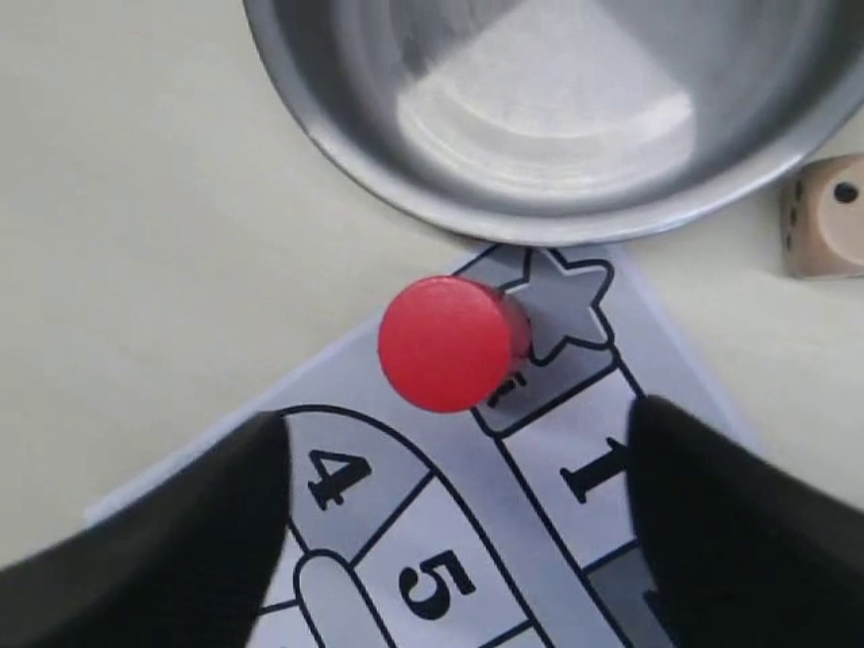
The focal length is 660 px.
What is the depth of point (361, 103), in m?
0.217
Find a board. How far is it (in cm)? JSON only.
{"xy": [407, 542], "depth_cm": 22.0}
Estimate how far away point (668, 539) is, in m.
0.102
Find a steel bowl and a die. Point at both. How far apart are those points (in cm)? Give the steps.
Steel bowl: pixel (540, 218), depth ≈ 17.2 cm
Die: pixel (826, 218), depth ≈ 16.7 cm
Difference across the image ≈ 7.0 cm
Depth difference = 17.2 - 16.7 = 0.5 cm
Straight-line distance = √(difference across the image² + depth difference²) = √(7.0² + 0.5²) = 7.0 cm
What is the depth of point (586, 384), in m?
0.208
